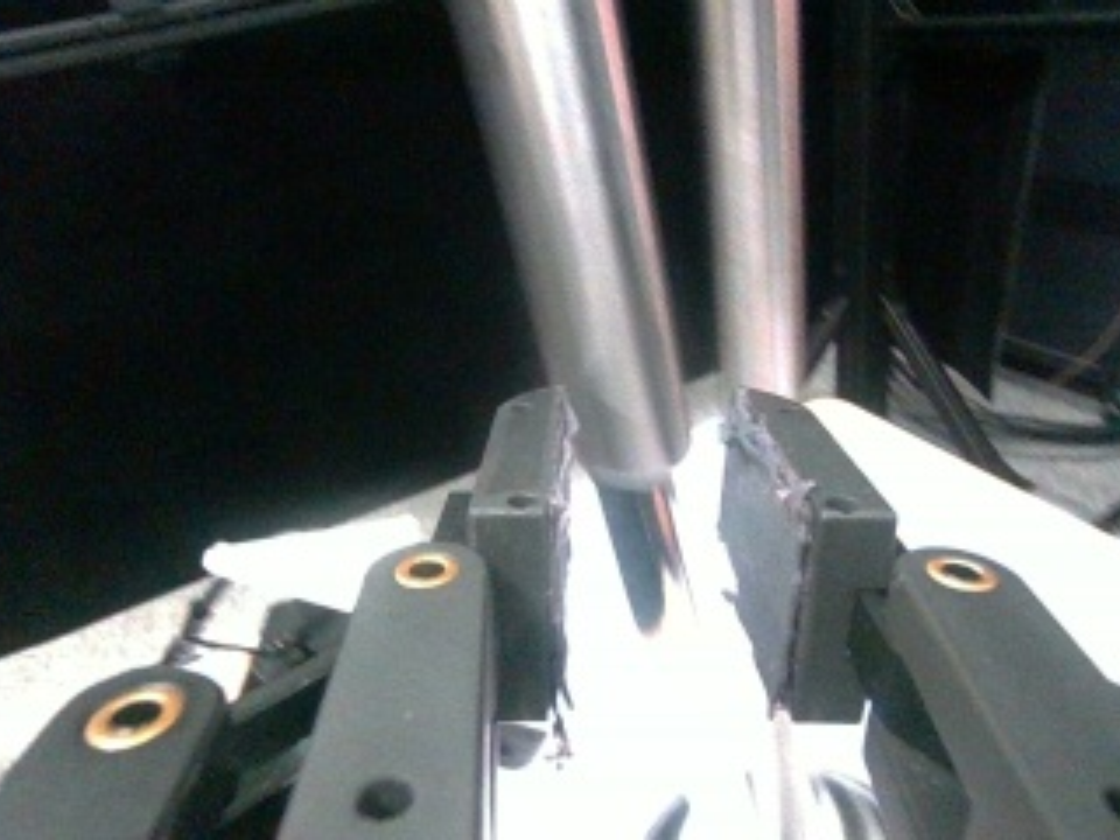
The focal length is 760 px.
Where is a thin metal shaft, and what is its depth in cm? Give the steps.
Position in the image: (771, 278)
Edge pixels: (711, 198), (798, 197)
Apparent size = sqrt((798 - 711)**2 + (198 - 197)**2) = 87 px
Actual size ~ 1.7 cm
Distance = focal length * actual size / apparent size = 760 * 1.7 / 87 = 14.9 cm
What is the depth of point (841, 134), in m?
1.286
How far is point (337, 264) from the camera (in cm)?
112.0
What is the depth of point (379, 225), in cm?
112.4
